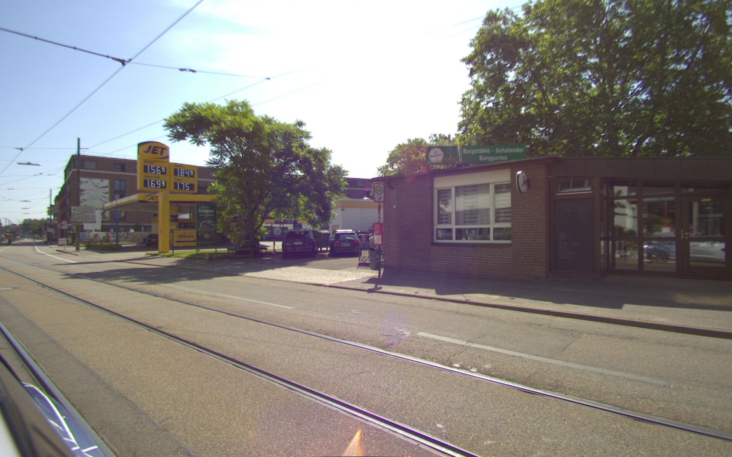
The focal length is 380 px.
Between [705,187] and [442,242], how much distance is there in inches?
291

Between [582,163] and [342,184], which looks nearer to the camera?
[582,163]

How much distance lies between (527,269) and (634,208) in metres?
3.35

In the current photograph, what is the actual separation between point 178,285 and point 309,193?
10780 millimetres

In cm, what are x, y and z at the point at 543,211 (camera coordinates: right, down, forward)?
(516, -43, 1074)

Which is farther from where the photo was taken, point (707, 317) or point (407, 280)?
point (407, 280)

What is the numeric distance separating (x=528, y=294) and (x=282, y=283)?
7.20m

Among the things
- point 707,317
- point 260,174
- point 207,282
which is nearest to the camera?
point 707,317

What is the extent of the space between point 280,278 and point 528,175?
8.74 m

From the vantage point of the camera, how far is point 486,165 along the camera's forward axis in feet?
37.8

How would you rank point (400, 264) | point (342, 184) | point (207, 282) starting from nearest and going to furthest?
point (207, 282), point (400, 264), point (342, 184)

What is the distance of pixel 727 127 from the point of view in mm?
19019

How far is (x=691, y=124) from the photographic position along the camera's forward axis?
19.5 m

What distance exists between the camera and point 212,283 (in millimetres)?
11887

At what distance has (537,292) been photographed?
914 cm

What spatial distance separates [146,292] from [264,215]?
1352 cm

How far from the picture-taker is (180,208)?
152ft

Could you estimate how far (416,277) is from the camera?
495 inches

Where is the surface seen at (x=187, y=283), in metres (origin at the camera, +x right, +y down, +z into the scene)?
(-5.58, 1.76, 12.26)

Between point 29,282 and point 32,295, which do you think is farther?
point 29,282

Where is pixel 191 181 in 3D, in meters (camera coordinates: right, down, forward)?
(-12.99, -3.42, 29.36)

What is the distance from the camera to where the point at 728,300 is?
755 cm

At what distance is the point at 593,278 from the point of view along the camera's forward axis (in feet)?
33.3
